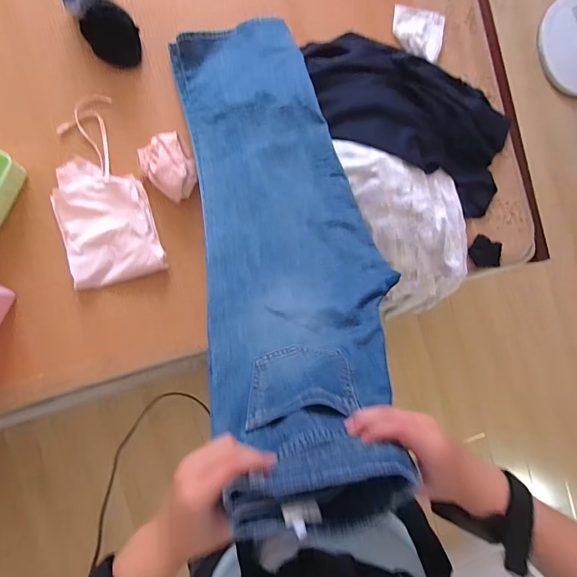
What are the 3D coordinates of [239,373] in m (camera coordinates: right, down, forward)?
(-0.060, 0.103, 0.457)

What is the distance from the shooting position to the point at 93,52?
0.817 m

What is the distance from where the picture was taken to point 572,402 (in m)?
1.595

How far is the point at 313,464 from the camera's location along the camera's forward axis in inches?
12.50

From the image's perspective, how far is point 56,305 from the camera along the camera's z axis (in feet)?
2.622

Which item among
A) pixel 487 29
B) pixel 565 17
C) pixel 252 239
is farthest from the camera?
pixel 565 17

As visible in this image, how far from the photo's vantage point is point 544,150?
1467mm

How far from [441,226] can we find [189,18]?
0.739m

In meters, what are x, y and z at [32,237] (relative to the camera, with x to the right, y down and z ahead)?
(-0.547, -0.110, 0.802)

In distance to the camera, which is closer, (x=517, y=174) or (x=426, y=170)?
(x=426, y=170)

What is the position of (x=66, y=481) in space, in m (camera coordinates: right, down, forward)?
(-0.764, 0.664, 1.289)

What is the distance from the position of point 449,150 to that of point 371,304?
574 millimetres

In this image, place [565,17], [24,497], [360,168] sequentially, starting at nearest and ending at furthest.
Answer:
[360,168]
[24,497]
[565,17]

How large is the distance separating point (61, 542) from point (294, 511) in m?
1.412

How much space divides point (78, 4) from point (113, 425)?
47.65 inches

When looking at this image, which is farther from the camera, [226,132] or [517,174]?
[517,174]

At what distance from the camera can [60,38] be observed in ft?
2.698

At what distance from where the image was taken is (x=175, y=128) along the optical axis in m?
0.856

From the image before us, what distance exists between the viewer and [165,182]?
31.31 inches

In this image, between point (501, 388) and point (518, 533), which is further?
point (501, 388)

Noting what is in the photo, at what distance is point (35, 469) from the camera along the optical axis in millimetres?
1249

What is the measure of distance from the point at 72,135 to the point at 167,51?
28.0 cm

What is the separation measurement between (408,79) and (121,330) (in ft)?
2.797
